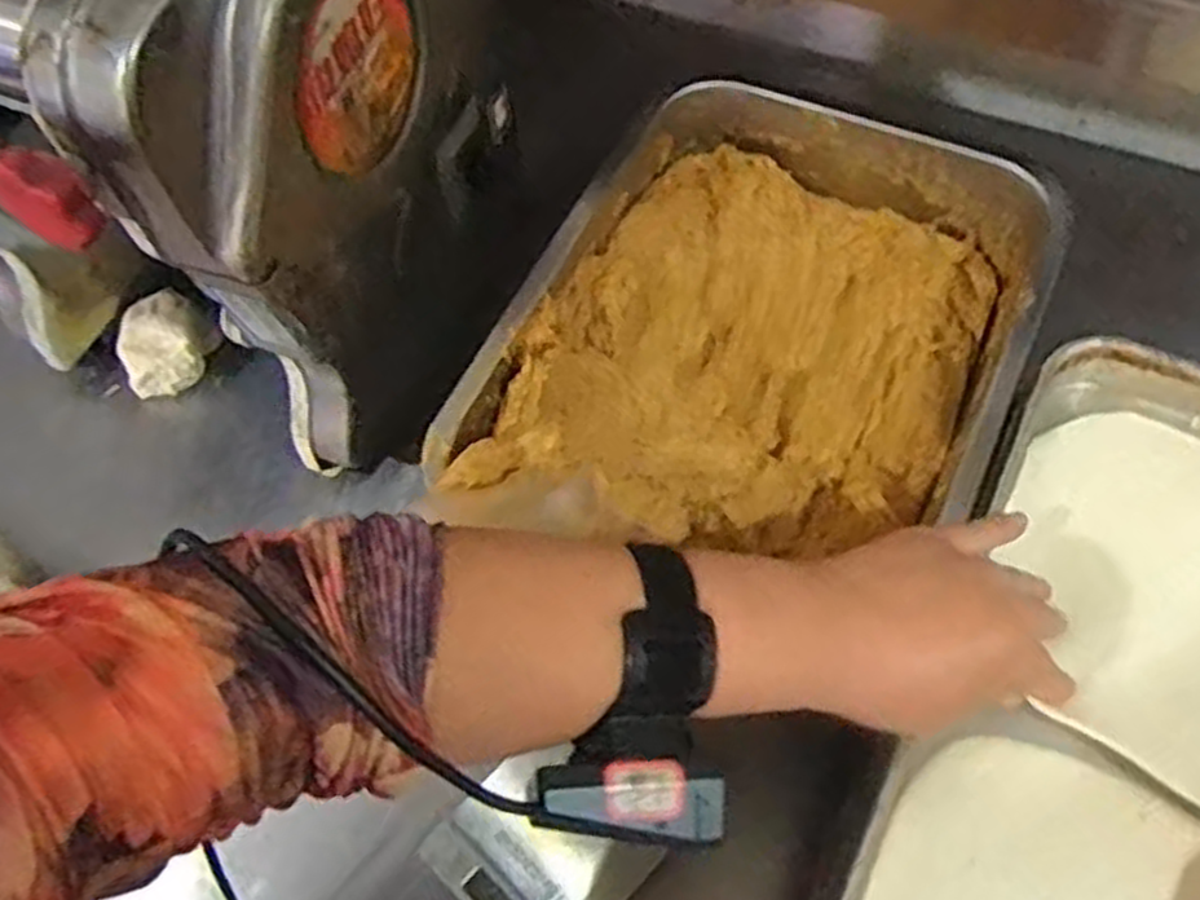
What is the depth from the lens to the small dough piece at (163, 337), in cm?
70.3
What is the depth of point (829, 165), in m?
0.518
